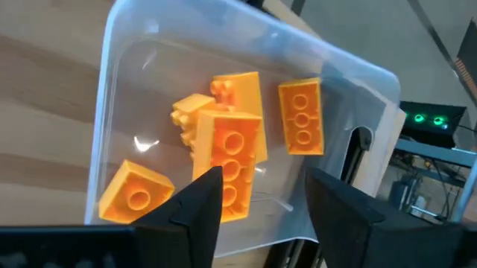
**Question:** In the approach direction, what's the distance between the fingertips and the yellow-orange block at pixel 299,91?
**Answer:** approx. 10.6 centimetres

**Question:** In order to align with the yellow block at pixel 227,129, should the arm translate left or right?
**Answer:** left

**Question:** How do I reposition the tool tip sideways and up or down so it's aimed at the yellow-orange block at pixel 299,91?
**Answer:** right: 3.6 centimetres and up: 1.8 centimetres

**Question:** How far does the arm still need to advance before the fingertips are even with the yellow block at pixel 227,129?
**Answer:** approx. 2.5 centimetres

**Question:** Which vertical adjustment, up or down in the camera picture, aims the jaws straight at the yellow block at pixel 227,129?
**Answer:** up

